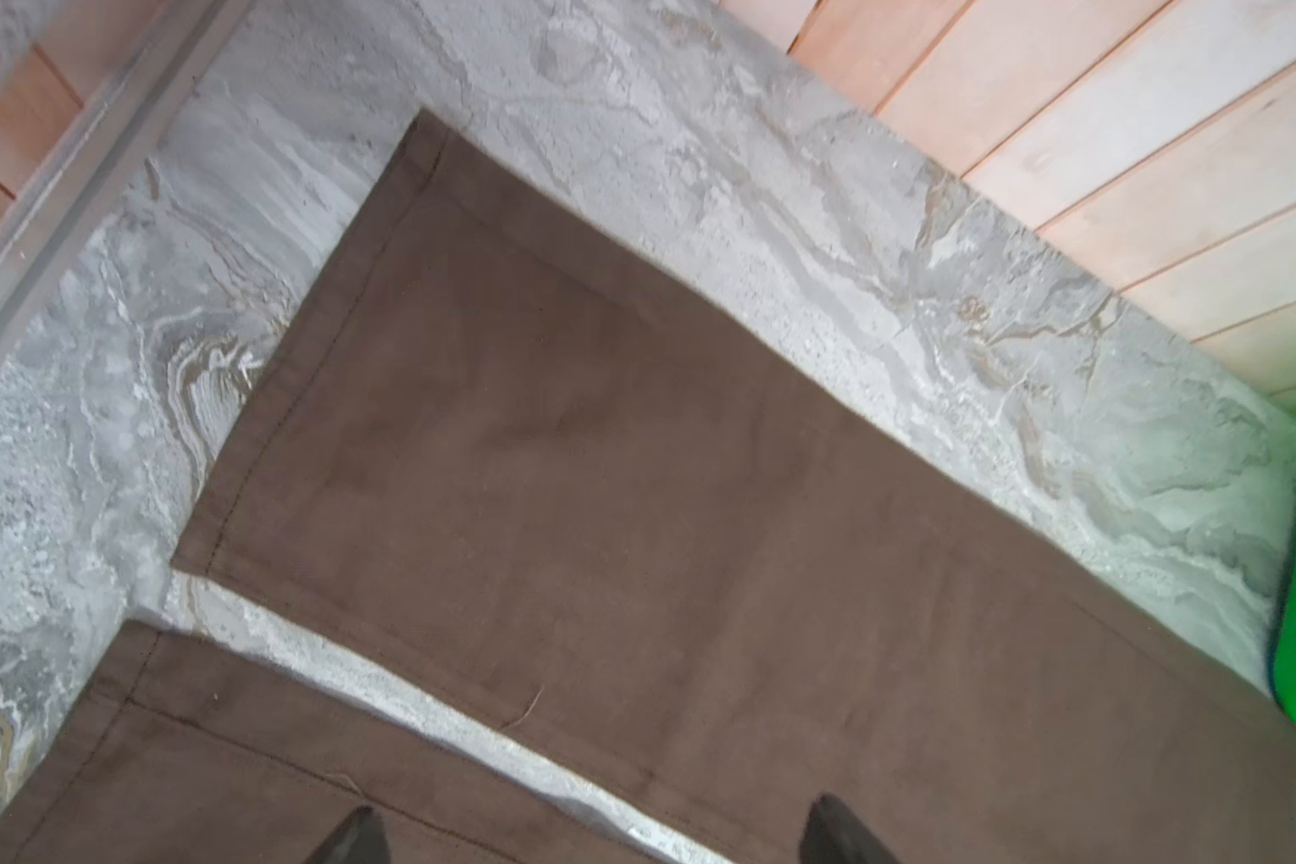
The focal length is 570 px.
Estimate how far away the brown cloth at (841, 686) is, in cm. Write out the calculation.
True size ≈ 21.9 cm
Edge pixels: (743, 862), (956, 484)
Apparent size = sqrt((956 - 743)^2 + (862 - 484)^2) = 434 px
Depth = focal length * true size / apparent size = 570 * 21.9 / 434 = 28.8 cm
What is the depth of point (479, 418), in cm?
26.5
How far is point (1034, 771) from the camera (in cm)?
31.1
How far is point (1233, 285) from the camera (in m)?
0.362
